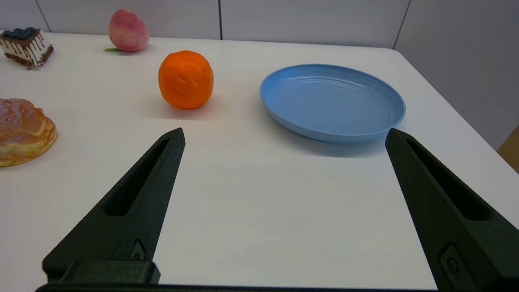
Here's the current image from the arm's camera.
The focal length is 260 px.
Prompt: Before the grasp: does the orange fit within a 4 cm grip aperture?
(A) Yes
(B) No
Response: B

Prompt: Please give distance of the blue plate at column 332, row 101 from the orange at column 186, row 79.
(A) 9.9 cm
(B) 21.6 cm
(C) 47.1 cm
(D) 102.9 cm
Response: B

